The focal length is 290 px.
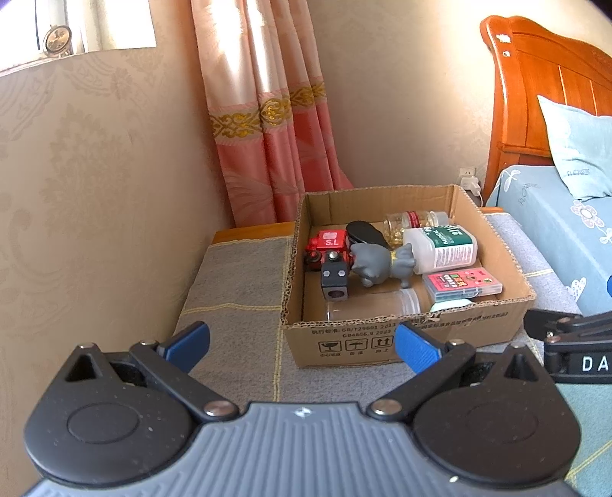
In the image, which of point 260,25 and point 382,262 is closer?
point 382,262

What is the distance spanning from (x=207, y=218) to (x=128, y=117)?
0.865ft

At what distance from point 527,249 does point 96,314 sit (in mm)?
603

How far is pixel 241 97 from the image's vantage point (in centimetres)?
44.3

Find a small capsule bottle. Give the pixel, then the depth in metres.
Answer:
(413, 220), 0.368 metres

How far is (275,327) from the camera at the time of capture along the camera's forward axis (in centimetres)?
33.6

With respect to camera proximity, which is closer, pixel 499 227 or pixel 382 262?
pixel 382 262

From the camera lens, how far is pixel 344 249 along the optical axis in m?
0.351

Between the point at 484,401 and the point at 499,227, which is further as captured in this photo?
the point at 499,227

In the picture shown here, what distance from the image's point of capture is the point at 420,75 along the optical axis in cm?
85.9

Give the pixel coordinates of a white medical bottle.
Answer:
[444, 245]

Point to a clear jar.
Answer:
[375, 304]

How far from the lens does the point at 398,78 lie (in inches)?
34.69

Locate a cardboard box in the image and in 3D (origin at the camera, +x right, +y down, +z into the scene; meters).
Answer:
(368, 357), at (0.066, 0.100, 0.267)

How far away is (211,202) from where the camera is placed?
536 mm

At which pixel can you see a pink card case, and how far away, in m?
[463, 285], 0.283 m

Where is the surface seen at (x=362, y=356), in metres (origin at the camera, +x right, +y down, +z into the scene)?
(0.059, 0.097, 0.266)

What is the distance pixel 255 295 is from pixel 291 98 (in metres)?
0.498

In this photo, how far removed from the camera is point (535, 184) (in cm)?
72.4

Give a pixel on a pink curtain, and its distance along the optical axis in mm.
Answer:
(275,115), 476 mm

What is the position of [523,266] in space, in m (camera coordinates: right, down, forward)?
(0.340, 0.014, 0.343)

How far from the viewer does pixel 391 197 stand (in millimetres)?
427

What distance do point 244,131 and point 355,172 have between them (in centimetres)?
73.8
